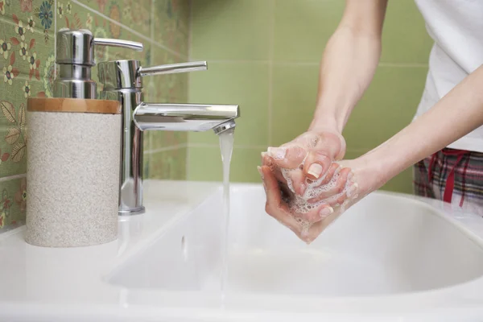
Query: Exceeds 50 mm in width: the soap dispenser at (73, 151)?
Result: yes
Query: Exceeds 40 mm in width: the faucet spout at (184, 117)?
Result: no
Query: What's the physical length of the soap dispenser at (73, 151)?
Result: 170 mm
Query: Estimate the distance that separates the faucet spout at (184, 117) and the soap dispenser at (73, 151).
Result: 141 mm
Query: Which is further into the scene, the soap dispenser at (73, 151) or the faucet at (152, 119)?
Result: the faucet
